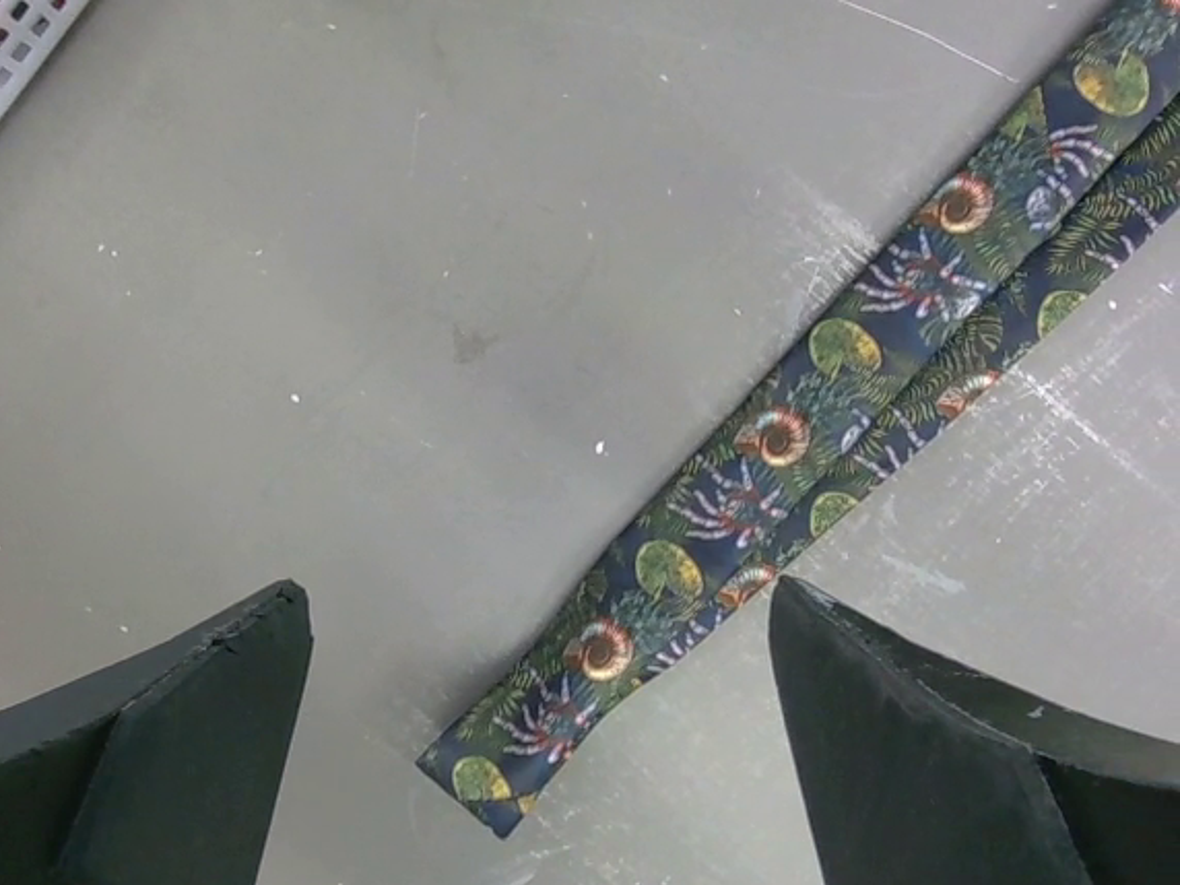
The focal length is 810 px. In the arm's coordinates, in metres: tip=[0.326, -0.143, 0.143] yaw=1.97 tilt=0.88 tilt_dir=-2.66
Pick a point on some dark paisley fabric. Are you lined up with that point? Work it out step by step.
Dark paisley fabric: pixel (1011, 242)
Going straight down, the gripper lands at: (580, 554)
Error right in the picture ≈ 0.138 m
Error up in the picture ≈ 0.099 m
Picture right, in the arm's axes = (cos(yaw), sin(yaw)) = (cos(1.97), sin(1.97)) = (-0.389, 0.921)
Picture up, in the arm's axes = (-sin(yaw), cos(yaw)) = (-0.921, -0.389)
Move = error right × picture right + error up × picture up = 0.138 × (-0.389, 0.921) + 0.099 × (-0.921, -0.389) = (-0.145, 0.089) m
Target = tip + move = (0.326, -0.143) + (-0.145, 0.089) = (0.181, -0.054) m
Distance to move = √((-0.145)² + 0.089²) = 0.170 m
Lined up (within 0.02 m)? 0.170 ≥ 0.02, so no
